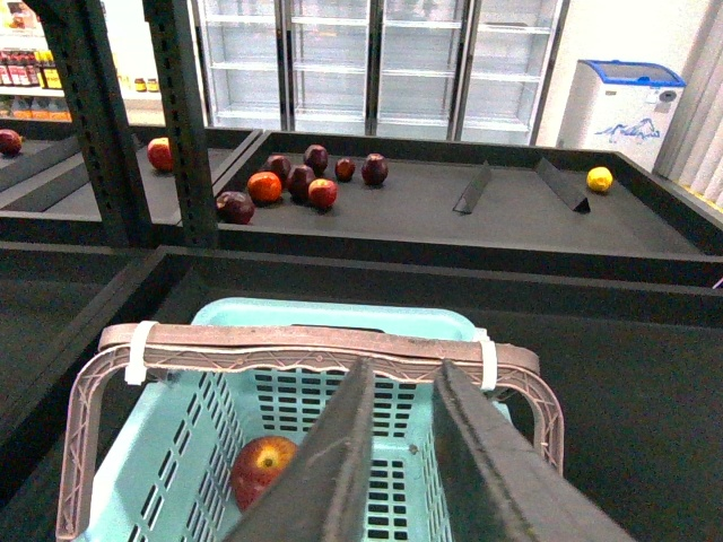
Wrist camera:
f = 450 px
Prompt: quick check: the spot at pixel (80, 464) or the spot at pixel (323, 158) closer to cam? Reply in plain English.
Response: Of the two, the spot at pixel (80, 464) and the spot at pixel (323, 158), the one nearest the camera is the spot at pixel (80, 464).

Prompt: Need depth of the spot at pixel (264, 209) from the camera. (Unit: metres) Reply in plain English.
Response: From where the picture was taken, the spot at pixel (264, 209) is about 1.23 metres away.

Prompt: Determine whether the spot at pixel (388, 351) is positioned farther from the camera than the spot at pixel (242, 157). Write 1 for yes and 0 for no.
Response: 0

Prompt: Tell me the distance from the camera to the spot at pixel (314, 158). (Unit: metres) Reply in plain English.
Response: The spot at pixel (314, 158) lies at roughly 1.44 metres from the camera.

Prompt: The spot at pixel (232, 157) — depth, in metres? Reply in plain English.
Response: Looking through the camera, the spot at pixel (232, 157) is about 1.37 metres away.

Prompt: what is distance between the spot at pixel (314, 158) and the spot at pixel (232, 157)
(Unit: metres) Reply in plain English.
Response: The direct distance between the spot at pixel (314, 158) and the spot at pixel (232, 157) works out to 0.26 metres.

